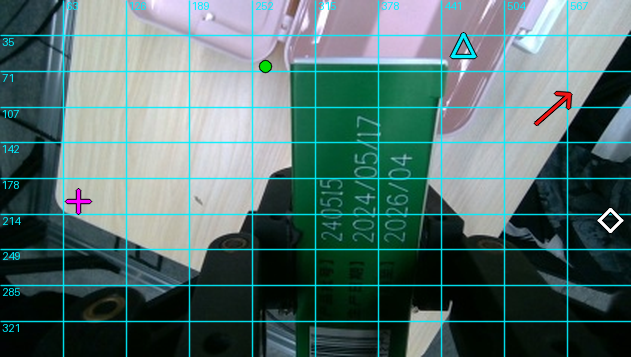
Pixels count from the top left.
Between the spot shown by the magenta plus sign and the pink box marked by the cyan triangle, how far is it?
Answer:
~57.0 centimeters
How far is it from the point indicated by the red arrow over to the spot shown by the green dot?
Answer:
~34.2 centimeters
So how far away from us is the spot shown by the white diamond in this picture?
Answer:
~40.4 centimeters
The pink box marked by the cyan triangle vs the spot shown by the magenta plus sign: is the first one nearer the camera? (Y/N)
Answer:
Y
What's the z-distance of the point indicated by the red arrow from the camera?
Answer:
~34.9 centimeters
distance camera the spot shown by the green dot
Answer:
~38.8 centimeters
